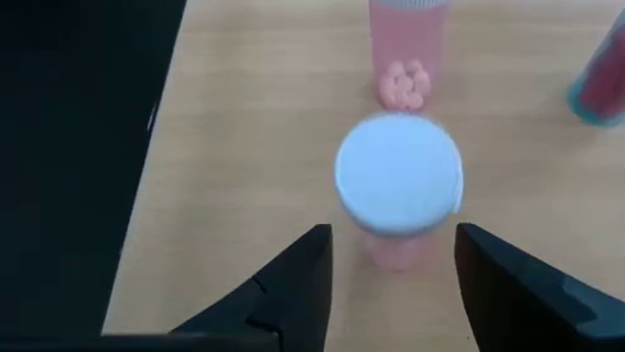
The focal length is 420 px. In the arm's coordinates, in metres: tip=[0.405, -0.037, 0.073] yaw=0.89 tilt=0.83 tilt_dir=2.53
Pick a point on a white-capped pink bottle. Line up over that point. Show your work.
White-capped pink bottle: pixel (398, 204)
Going straight down, the gripper lands at: (404, 246)
Gap right in the image ≈ -0.002 m
Gap up in the image ≈ 0.000 m
Image right, in the arm's axes = (cos(yaw), sin(yaw)) = (cos(0.89), sin(0.89)) = (0.629, 0.777)
Image up, in the arm's axes = (-sin(yaw), cos(yaw)) = (-0.777, 0.629)
Move = gap right × image right + gap up × image up = -0.002 × (0.629, 0.777) + 0.000 × (-0.777, 0.629) = (-0.001, -0.002) m
Target = tip + move = (0.405, -0.037) + (-0.001, -0.002) = (0.404, -0.039) m
Distance to move = √((-0.001)² + (-0.002)²) = 0.002 m
Already lined up (within 0.02 m)? 0.002 < 0.02, so yes
